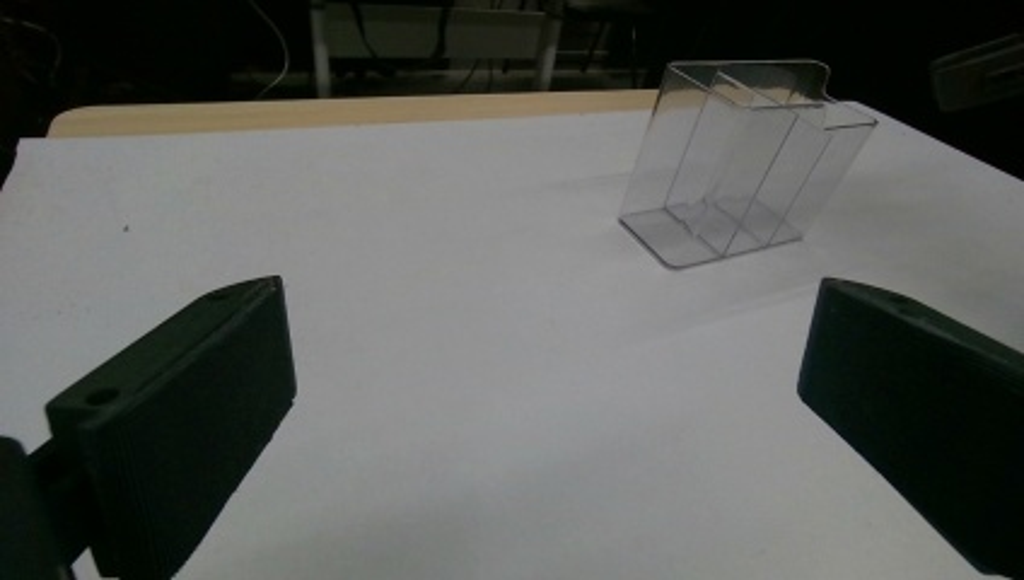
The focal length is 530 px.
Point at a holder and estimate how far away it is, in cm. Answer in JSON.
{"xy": [752, 138], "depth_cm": 26.3}
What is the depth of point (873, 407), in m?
0.082
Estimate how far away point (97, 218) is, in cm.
27.0
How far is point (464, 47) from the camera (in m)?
1.627
